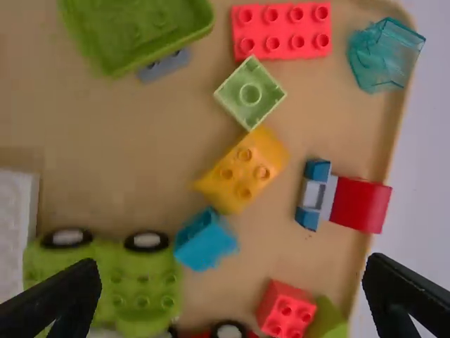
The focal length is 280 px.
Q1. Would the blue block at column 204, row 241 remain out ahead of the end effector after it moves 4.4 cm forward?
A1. yes

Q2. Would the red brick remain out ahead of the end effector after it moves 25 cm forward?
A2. no

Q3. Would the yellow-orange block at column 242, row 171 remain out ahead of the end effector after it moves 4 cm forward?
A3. yes

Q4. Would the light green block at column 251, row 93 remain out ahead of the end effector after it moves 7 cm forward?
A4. yes

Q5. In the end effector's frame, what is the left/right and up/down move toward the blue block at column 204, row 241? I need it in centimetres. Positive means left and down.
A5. 1.7, 4.2

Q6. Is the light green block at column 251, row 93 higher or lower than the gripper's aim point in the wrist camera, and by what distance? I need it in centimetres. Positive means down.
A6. -4.2

